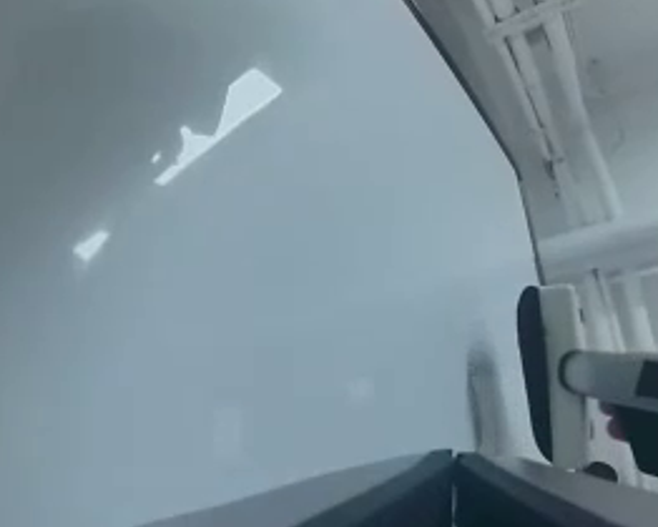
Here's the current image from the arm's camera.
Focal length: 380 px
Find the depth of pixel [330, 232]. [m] 0.153 metres
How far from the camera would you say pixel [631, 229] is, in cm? 130.4 centimetres
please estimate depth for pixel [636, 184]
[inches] 65.1 inches
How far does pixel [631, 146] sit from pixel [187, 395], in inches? 100.2 inches
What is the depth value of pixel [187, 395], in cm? 9.4 centimetres
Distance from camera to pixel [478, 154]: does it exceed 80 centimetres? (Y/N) N
